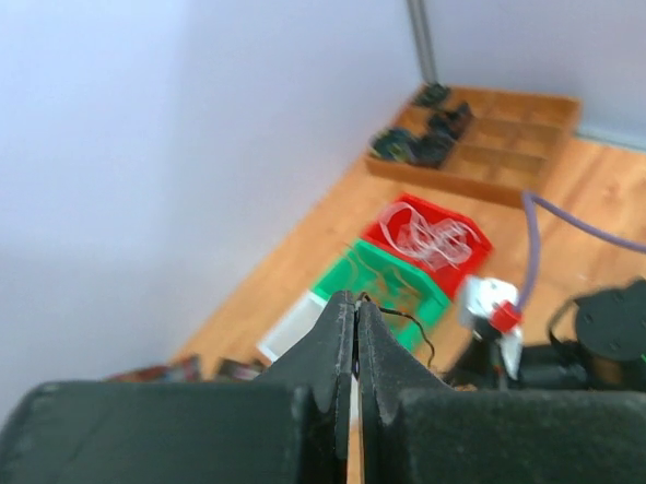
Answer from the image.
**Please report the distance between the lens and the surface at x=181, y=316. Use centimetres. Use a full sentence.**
The range from the camera to the surface at x=181, y=316 is 85.5 centimetres.

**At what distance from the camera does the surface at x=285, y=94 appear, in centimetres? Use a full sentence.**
The estimated depth of the surface at x=285, y=94 from the camera is 85.0 centimetres.

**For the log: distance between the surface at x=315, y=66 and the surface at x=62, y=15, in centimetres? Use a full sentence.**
The distance of the surface at x=315, y=66 from the surface at x=62, y=15 is about 41.9 centimetres.

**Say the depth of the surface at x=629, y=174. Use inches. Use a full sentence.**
The camera is separated from the surface at x=629, y=174 by 30.6 inches.

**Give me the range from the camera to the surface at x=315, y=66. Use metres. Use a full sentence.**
Looking through the camera, the surface at x=315, y=66 is about 0.874 metres away.

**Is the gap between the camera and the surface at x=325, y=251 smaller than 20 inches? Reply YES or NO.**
NO

